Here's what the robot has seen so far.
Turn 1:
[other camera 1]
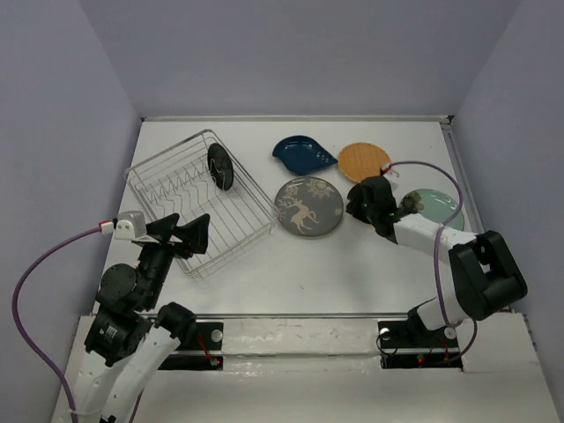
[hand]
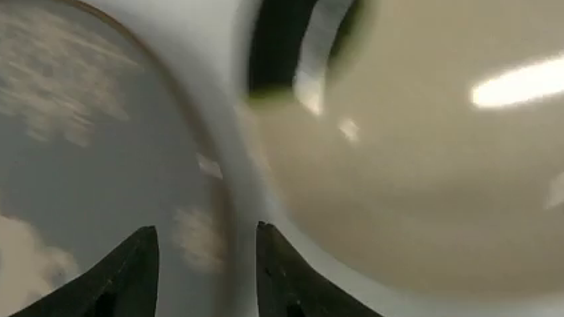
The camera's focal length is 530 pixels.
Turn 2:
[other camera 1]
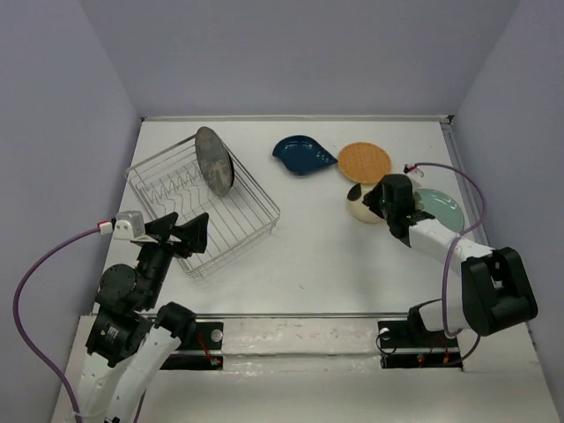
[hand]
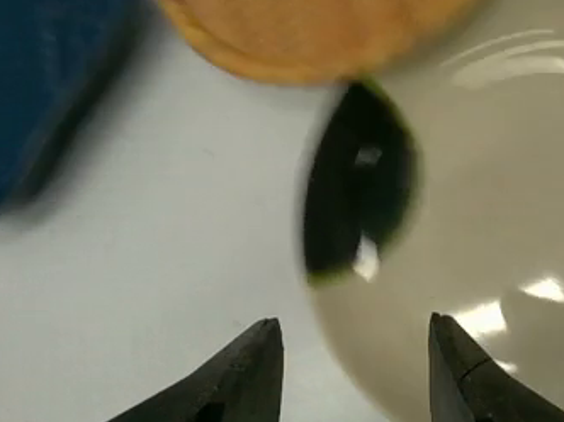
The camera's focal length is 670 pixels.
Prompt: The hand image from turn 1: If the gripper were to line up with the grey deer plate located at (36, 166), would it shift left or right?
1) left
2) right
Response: 1) left

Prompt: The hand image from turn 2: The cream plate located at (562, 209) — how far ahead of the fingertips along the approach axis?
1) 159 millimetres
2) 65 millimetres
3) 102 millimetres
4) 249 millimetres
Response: 2) 65 millimetres

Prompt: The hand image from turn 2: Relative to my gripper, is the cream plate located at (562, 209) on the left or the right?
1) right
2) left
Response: 1) right

